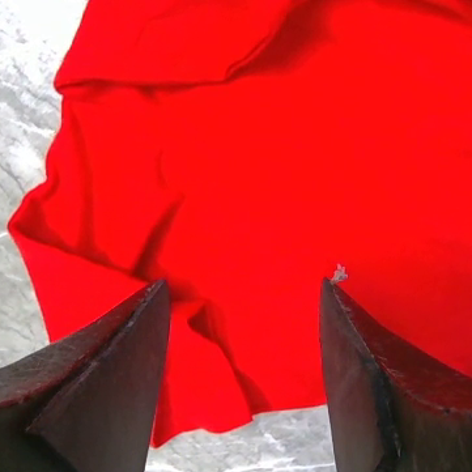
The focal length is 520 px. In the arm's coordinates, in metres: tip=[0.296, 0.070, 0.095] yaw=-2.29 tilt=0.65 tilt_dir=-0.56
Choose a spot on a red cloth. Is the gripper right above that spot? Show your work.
Red cloth: at (416, 102)
Where the gripper would land: (272, 227)
Error right in the picture ≈ 0.058 m
Error up in the picture ≈ 0.054 m
Picture right, in the arm's axes = (cos(yaw), sin(yaw)) = (cos(-2.29), sin(-2.29)) = (-0.659, -0.752)
Picture up, in the arm's axes = (-sin(yaw), cos(yaw)) = (0.752, -0.659)
Move = error right * picture right + error up * picture up = 0.058 * (-0.659, -0.752) + 0.054 * (0.752, -0.659) = (0.002, -0.079) m
Target = tip + move = (0.296, 0.070) + (0.002, -0.079) = (0.298, -0.009) m
Length of the move = sqrt(0.002^2 + (-0.079)^2) = 0.079 m
Lined up (within 0.02 m)? 0.079 >= 0.02, so no
